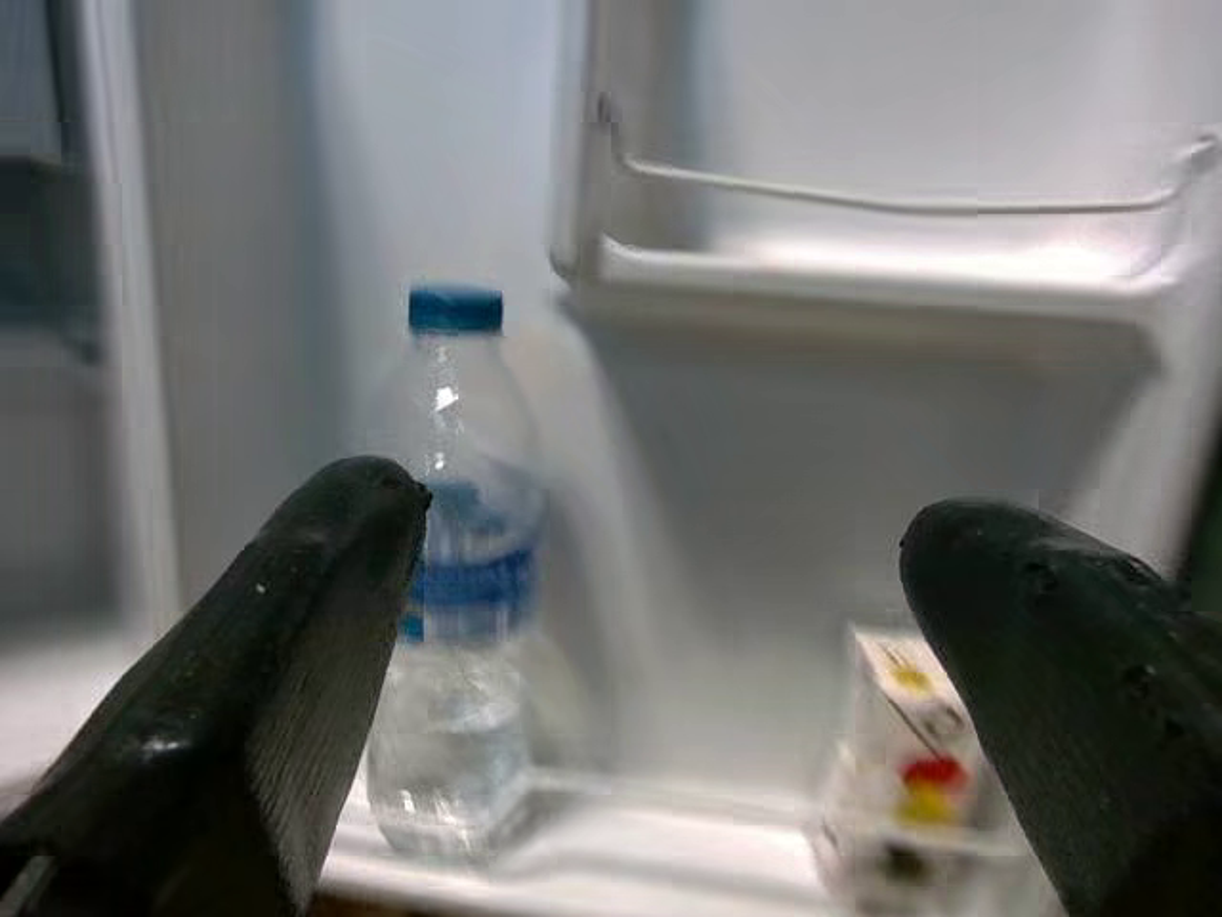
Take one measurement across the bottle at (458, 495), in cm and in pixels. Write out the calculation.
True span ≈ 21.6 cm
Edge pixels: (450, 858), (463, 287)
Span in the image = sqrt((463 - 450)^2 + (858 - 287)^2) = 571 px
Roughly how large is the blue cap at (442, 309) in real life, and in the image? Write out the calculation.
True span ≈ 3.2 cm
Edge pixels: (409, 309), (501, 309)
Span in the image = 501 - 409 = 92 px
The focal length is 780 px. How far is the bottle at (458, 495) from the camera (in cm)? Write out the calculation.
Depth = focal length * true span / span in the image = 780 * 21.6 / 571 = 29.5 cm
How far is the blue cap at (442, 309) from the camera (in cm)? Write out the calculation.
Depth = focal length * true span / span in the image = 780 * 3.2 / 92 = 27.1 cm
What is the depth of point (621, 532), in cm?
31.3
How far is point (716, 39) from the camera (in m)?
0.25
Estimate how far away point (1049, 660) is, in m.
0.07
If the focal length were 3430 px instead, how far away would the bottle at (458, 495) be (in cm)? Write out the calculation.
Depth = focal length * true span / span in the image = 3430 * 21.6 / 571 = 129.8 cm
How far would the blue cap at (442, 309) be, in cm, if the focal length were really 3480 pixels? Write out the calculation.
Depth = focal length * true span / span in the image = 3480 * 3.2 / 92 = 121.0 cm
